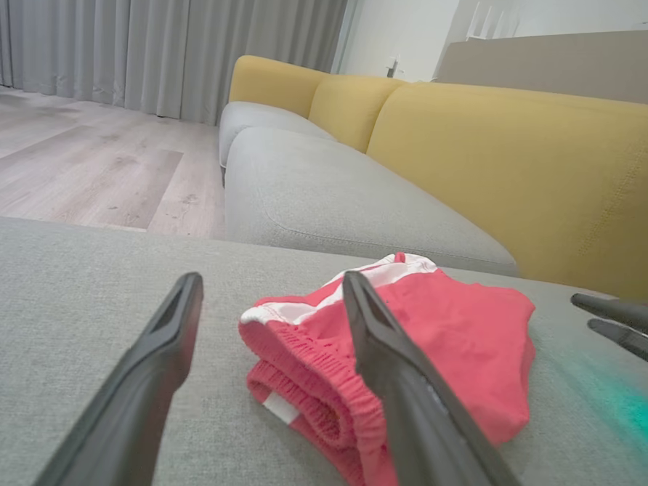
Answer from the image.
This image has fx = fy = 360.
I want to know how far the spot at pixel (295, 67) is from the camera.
2.6 m

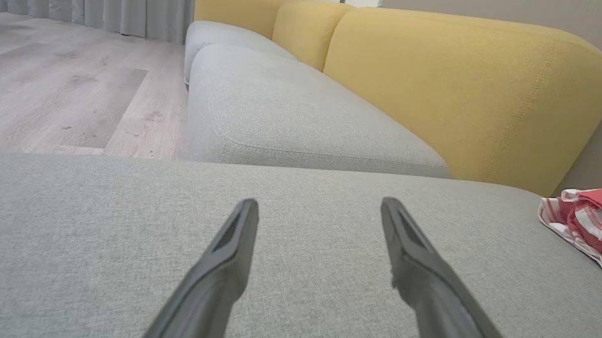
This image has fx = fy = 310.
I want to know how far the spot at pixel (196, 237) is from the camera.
0.2 m

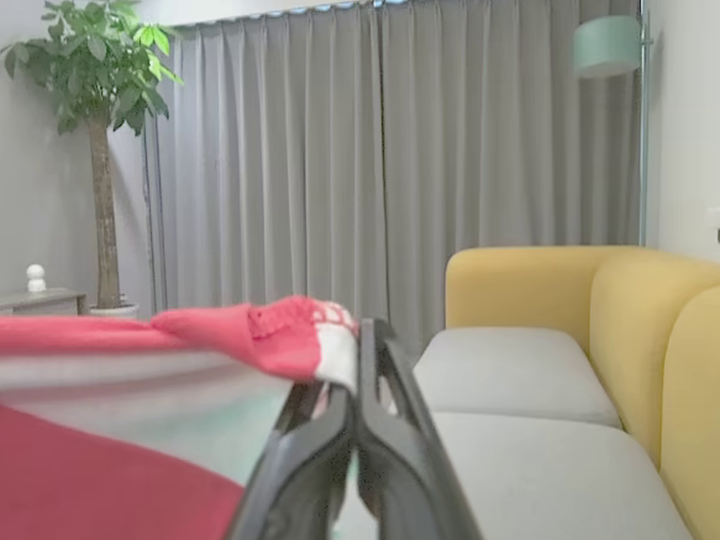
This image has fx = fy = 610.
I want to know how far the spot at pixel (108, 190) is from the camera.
3.3 m

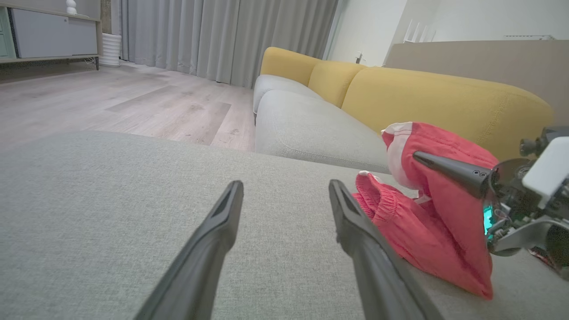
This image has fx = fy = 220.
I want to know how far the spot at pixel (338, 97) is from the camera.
1.7 m

